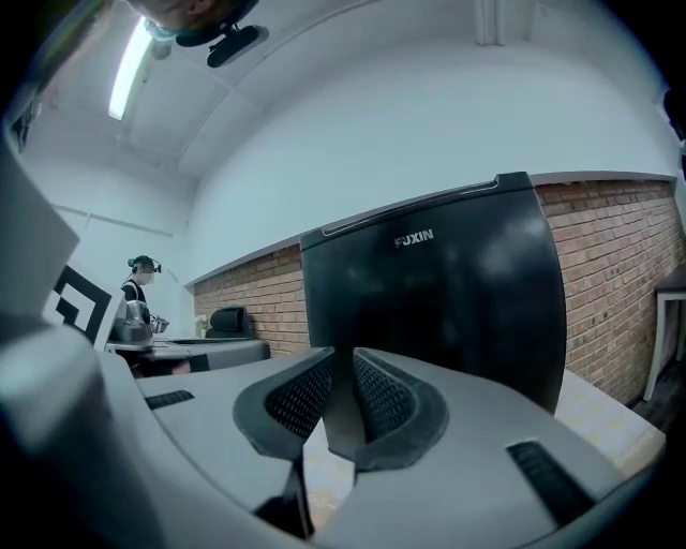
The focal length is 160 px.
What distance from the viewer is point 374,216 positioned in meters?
0.242

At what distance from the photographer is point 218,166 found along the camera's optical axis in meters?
1.577

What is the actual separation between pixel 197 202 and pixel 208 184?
0.360m

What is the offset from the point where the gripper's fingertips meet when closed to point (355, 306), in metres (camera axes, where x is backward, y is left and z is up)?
(-0.139, -0.026, -0.005)

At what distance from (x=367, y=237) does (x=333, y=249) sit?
0.199ft

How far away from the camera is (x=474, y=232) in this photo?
176 mm

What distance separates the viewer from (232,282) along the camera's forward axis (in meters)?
1.251

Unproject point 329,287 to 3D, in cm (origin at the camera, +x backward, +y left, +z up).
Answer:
(-26.9, 2.3, -3.2)

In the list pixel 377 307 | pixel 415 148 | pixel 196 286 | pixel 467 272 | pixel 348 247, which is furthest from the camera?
pixel 196 286

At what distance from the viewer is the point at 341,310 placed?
0.255m

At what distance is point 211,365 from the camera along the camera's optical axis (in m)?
0.081

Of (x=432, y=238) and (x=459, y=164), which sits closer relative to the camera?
(x=432, y=238)

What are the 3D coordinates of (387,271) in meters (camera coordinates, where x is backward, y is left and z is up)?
(-0.226, -0.063, -0.004)

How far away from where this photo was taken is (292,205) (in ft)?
2.777

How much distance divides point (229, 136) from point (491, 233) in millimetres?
2681

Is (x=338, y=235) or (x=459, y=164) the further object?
(x=459, y=164)

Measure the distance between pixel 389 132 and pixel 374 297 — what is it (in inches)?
33.01

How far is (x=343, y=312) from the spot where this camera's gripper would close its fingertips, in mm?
148

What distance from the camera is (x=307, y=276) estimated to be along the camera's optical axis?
0.298 meters

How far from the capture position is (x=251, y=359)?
0.108 meters

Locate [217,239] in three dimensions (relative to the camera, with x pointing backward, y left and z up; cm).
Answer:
(-124.9, 115.5, 26.8)

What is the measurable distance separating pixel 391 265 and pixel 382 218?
2.88 inches

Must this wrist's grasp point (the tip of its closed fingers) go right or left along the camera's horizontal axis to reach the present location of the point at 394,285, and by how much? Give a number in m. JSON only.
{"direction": "right", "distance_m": 0.080}

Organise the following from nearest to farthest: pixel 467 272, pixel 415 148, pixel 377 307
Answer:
pixel 467 272, pixel 377 307, pixel 415 148

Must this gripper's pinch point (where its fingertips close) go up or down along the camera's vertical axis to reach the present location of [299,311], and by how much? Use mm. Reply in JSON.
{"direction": "down", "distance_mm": 191}

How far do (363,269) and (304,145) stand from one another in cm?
105.1
